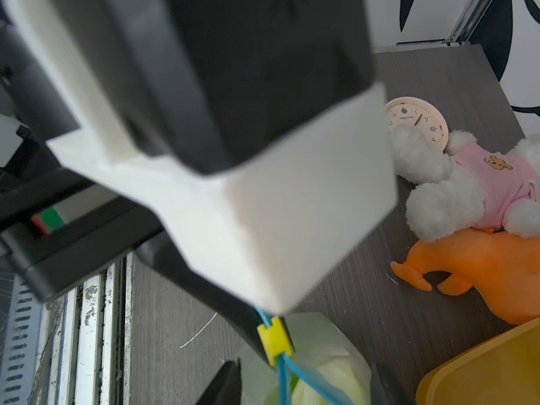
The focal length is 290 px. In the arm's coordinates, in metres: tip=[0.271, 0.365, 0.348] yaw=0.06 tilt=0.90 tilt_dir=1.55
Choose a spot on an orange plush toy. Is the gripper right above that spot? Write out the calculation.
Orange plush toy: at (510, 271)
Where the gripper would land: (292, 360)
Error right in the image ~ 0.269 m
Error up in the image ~ 0.096 m
Image right, in the arm's axes = (cos(yaw), sin(yaw)) = (cos(0.06), sin(0.06)) = (0.998, 0.060)
Image up, in the arm's axes = (-sin(yaw), cos(yaw)) = (-0.060, 0.998)
Move = error right * image right + error up * image up = 0.269 * (0.998, 0.060) + 0.096 * (-0.060, 0.998) = (0.263, 0.112) m
Target = tip + move = (0.271, 0.365) + (0.263, 0.112) = (0.534, 0.477) m
Distance to move = sqrt(0.263**2 + 0.112**2) = 0.286 m
Lined up (within 0.02 m)? 0.286 >= 0.02, so no
